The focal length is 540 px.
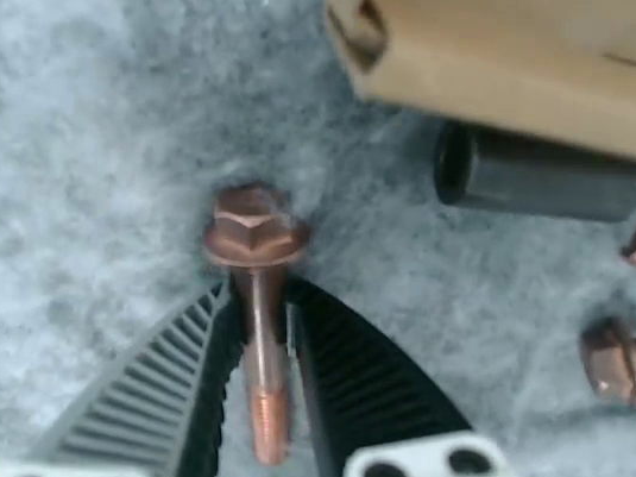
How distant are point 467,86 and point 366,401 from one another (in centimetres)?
5.4

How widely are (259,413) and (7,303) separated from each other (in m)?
0.067

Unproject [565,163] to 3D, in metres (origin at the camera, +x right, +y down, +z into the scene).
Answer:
(0.047, -0.014, 0.103)

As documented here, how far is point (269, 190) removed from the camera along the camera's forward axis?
11.5cm

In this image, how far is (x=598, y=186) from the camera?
0.346 ft

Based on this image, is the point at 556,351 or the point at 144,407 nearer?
the point at 144,407

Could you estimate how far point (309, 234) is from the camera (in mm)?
118

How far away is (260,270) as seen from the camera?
0.373 feet

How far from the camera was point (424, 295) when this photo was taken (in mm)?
129

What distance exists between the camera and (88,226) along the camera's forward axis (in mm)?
120

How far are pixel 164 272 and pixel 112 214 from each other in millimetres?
18

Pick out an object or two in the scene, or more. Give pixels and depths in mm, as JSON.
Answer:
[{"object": "bolt", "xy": [262, 337], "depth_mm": 121}]

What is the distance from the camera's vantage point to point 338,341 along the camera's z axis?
10.8 cm

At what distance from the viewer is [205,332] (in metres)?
0.108

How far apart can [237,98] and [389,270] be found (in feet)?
0.171

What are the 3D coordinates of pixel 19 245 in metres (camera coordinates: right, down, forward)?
(-0.069, 0.002, 0.122)

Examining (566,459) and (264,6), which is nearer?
(264,6)
